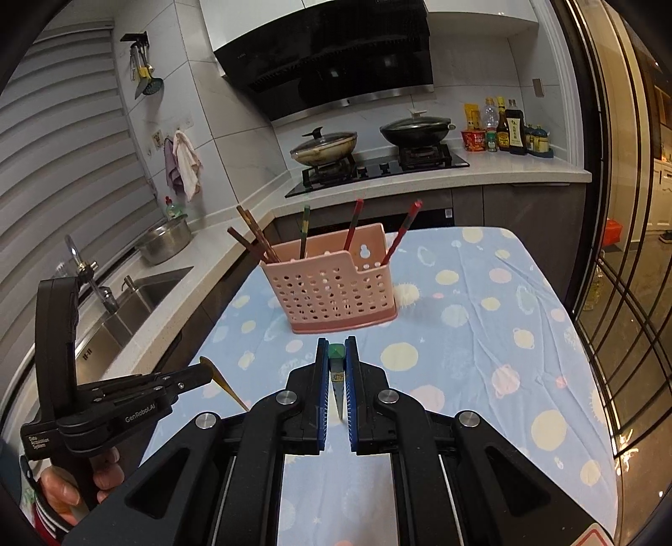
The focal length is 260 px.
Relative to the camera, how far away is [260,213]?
96.1 centimetres

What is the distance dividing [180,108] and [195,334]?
35.99 inches

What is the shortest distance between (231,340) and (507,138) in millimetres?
1346

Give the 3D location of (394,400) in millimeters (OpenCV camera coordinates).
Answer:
(18, 37, 75)

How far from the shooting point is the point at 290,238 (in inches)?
41.43

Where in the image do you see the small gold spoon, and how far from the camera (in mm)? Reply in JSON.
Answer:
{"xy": [220, 380], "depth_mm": 210}

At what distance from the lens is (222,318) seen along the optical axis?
53.9cm

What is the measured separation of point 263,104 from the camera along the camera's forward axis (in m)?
1.094

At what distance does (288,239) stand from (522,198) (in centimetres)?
94.6

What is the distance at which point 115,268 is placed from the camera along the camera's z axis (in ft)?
2.669

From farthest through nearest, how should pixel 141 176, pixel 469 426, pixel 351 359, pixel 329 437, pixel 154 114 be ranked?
1. pixel 141 176
2. pixel 154 114
3. pixel 329 437
4. pixel 351 359
5. pixel 469 426

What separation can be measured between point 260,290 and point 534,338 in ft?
1.846

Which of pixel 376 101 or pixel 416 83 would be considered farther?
pixel 376 101

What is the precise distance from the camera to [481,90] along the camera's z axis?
93.8 centimetres

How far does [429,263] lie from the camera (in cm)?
51.2

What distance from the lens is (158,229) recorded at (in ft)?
3.148

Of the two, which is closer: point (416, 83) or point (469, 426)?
point (469, 426)

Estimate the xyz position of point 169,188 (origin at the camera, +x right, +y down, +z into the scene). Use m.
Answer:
(-0.794, -0.444, 0.984)
